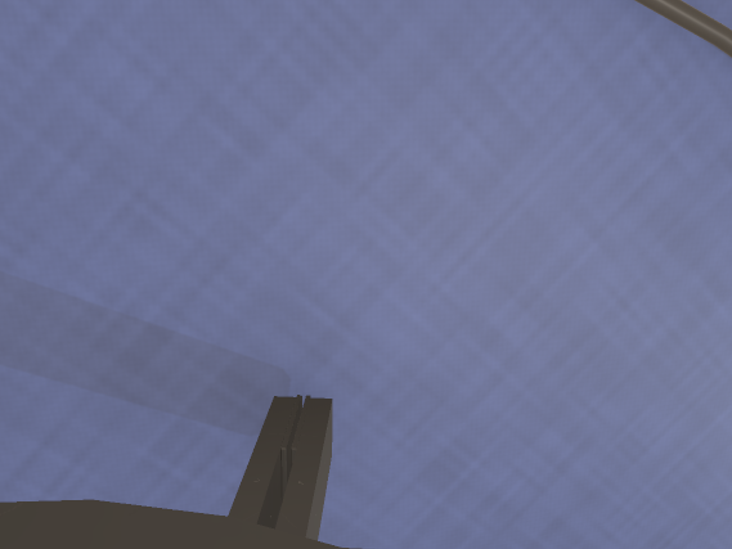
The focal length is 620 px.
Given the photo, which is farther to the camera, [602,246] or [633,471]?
[633,471]

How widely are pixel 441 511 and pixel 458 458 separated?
0.047ft

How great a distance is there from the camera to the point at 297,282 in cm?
11.6

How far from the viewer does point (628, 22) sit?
0.372 ft

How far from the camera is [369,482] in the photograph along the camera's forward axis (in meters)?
0.136

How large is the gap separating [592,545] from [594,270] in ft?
0.246

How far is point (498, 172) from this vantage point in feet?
0.387

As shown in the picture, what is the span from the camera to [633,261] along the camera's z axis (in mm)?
132

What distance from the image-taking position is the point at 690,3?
115mm

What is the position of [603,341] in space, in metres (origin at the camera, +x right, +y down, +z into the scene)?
(0.052, 0.015, 0.137)

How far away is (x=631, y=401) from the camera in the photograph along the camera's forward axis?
0.145 m

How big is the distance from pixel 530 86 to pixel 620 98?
0.062 feet

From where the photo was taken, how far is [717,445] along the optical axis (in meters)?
0.156

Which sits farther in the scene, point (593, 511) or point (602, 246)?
point (593, 511)

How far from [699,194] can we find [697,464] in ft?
0.232

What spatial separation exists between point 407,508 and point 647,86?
3.99 inches

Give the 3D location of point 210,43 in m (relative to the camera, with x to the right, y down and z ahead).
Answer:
(-0.025, -0.037, 0.099)

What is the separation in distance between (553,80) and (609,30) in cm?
1.3

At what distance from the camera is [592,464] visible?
0.149 meters

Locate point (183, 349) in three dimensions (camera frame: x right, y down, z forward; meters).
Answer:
(-0.034, 0.014, 0.116)
